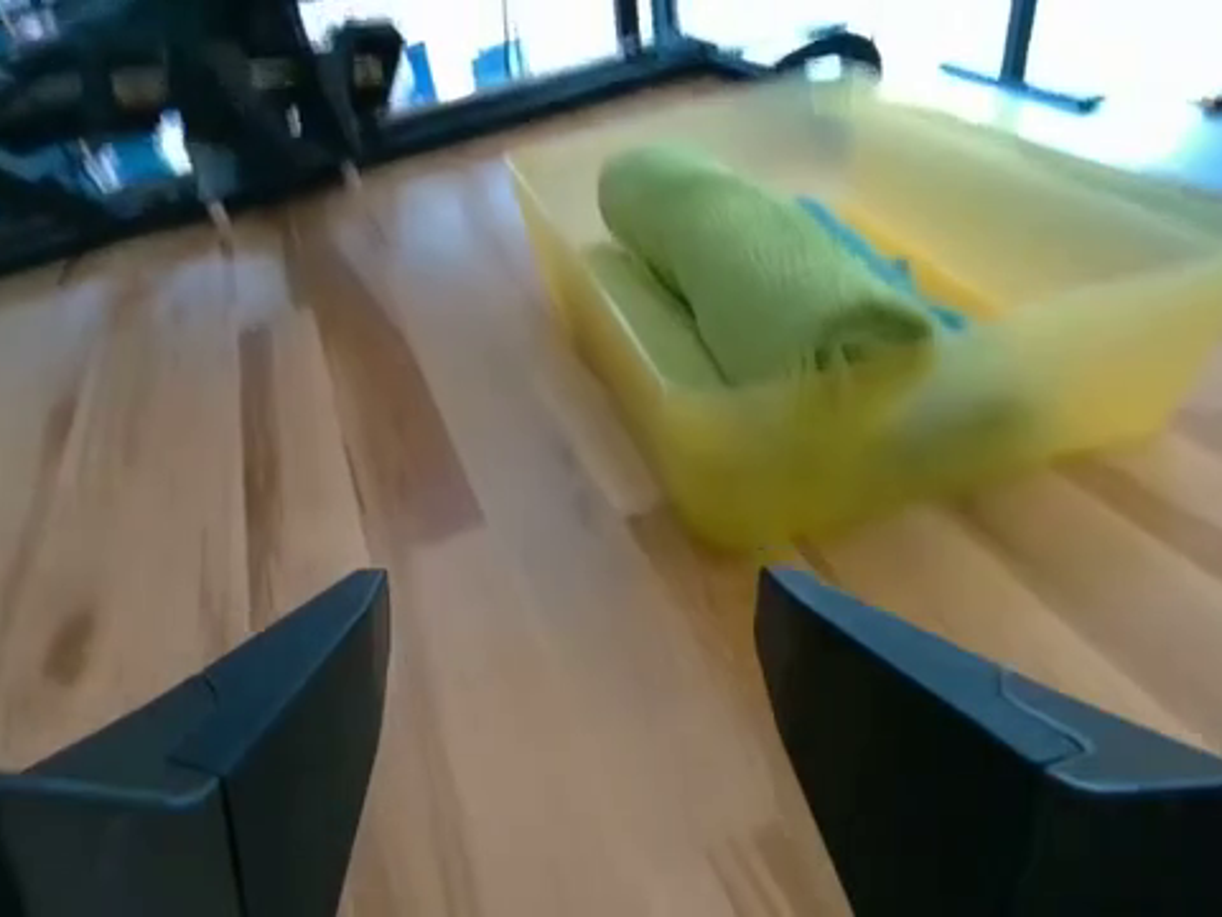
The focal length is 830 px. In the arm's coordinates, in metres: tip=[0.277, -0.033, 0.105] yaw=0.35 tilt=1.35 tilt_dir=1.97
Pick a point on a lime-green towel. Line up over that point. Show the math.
Lime-green towel: at (798, 314)
Spot straight below the gripper: below the image
Offset right in the image ≈ 0.068 m
Offset up in the image ≈ 0.138 m
Image right, in the arm's axes = (cos(yaw), sin(yaw)) = (cos(0.35), sin(0.35)) = (0.939, 0.343)
Image up, in the arm's axes = (-sin(yaw), cos(yaw)) = (-0.343, 0.939)
Move = offset right * image right + offset up * image up = 0.068 * (0.939, 0.343) + 0.138 * (-0.343, 0.939) = (0.017, 0.153) m
Goal = tip + move = (0.277, -0.033) + (0.017, 0.153) = (0.294, 0.120) m
Distance to move = sqrt(0.017^2 + 0.153^2) = 0.154 m
Already lined up (within 0.02 m)? 0.154 >= 0.02, so no
